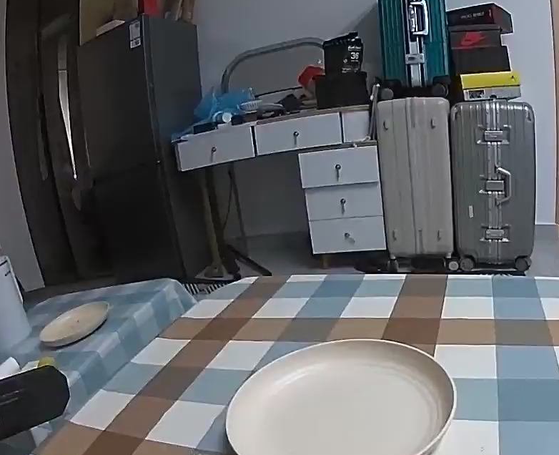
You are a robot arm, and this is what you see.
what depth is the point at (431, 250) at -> approximately 197 cm
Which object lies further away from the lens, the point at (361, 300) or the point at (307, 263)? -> the point at (307, 263)
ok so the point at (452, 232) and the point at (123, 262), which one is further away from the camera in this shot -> the point at (123, 262)
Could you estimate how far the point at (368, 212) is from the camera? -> approximately 202 cm
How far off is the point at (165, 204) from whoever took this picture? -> approximately 229 cm
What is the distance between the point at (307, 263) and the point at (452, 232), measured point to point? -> approximately 80 cm
